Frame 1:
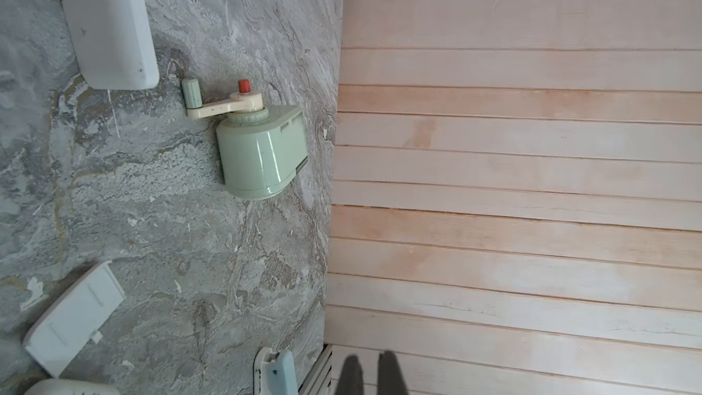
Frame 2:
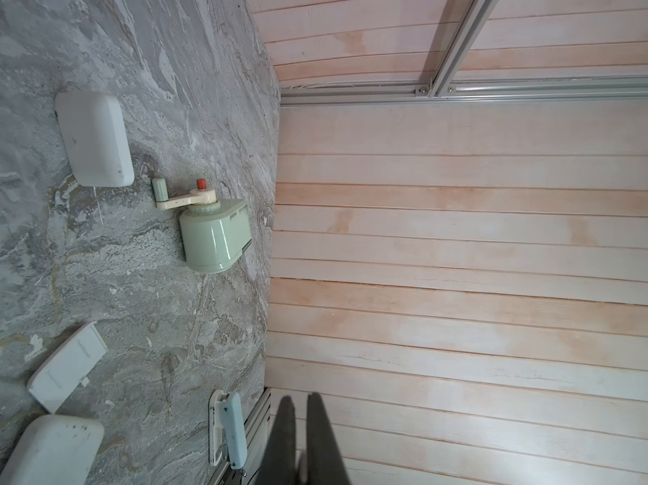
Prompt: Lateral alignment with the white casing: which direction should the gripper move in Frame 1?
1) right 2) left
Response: 2) left

